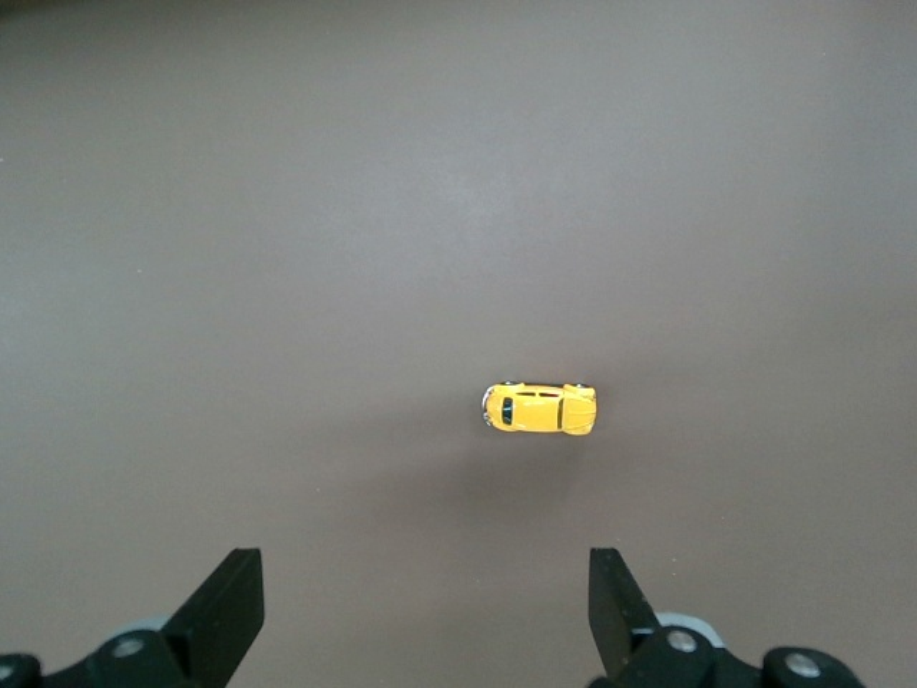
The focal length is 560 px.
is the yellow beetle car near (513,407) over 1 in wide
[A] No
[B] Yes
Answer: [B] Yes
